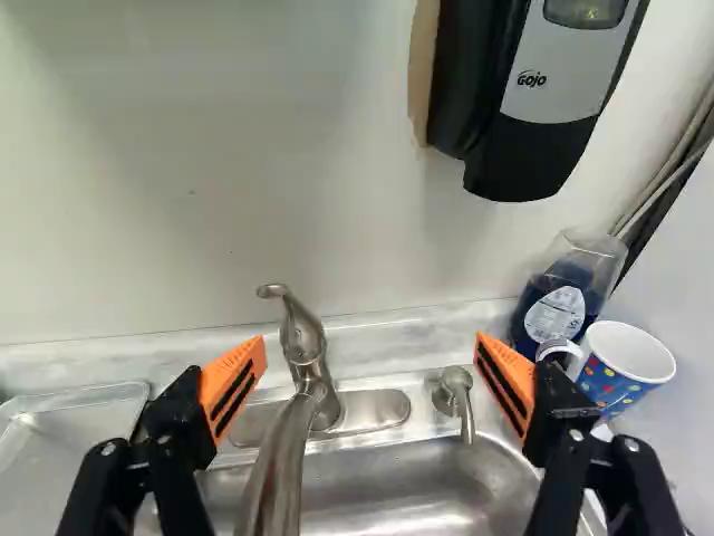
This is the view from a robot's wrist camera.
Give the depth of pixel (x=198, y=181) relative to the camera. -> roughly 268 millimeters
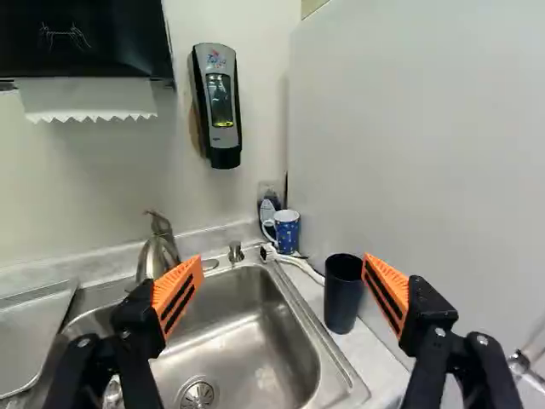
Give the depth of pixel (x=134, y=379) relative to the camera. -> roughly 84 millimeters
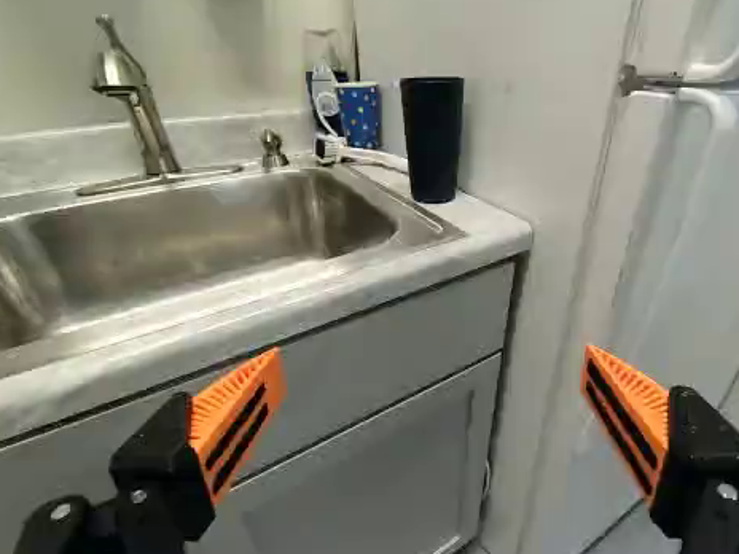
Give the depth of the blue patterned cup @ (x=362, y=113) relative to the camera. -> roughly 751 millimeters
